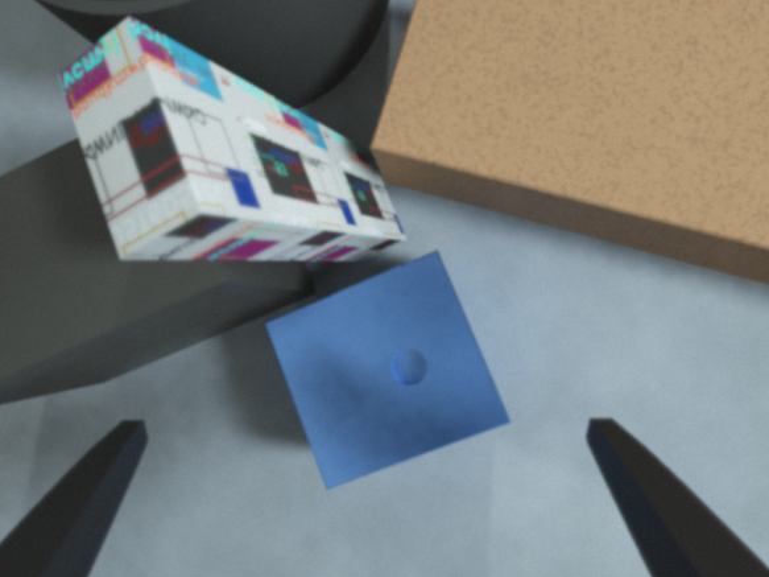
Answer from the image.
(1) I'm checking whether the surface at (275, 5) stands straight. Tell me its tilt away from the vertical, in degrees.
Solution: 0 degrees
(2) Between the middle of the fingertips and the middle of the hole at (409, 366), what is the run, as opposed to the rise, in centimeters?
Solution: 0.8cm
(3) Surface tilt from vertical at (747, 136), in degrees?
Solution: 90 degrees
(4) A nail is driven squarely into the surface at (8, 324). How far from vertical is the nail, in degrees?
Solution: 0 degrees
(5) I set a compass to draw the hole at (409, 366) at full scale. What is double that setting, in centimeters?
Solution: 1.1cm
